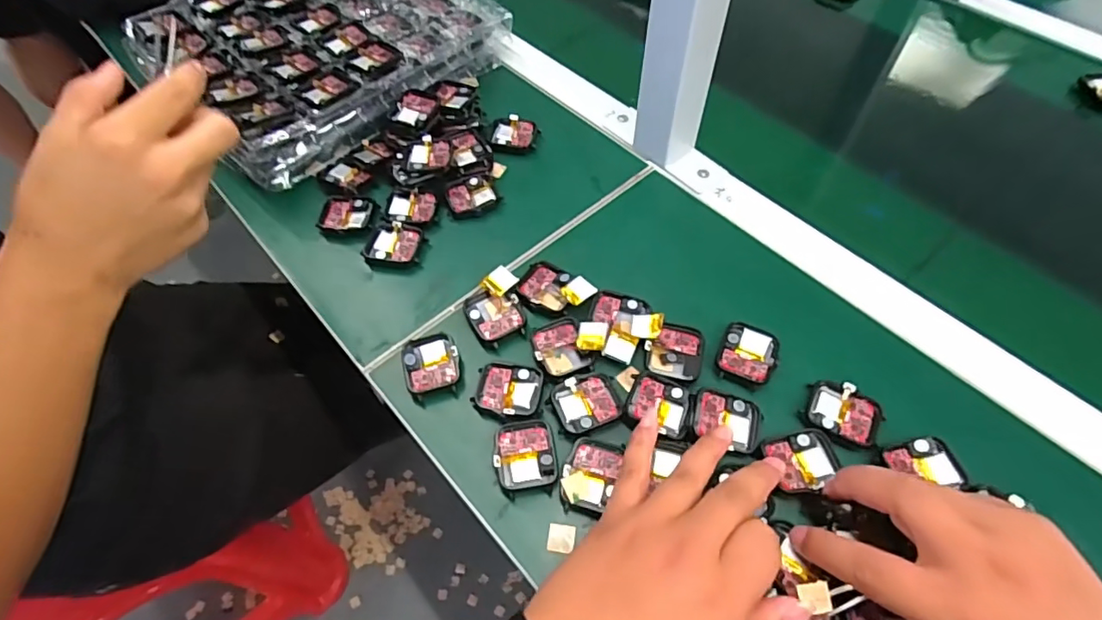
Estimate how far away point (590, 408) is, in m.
0.37
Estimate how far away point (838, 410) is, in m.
0.36
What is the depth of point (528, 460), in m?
0.35
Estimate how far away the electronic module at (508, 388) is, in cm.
38.0
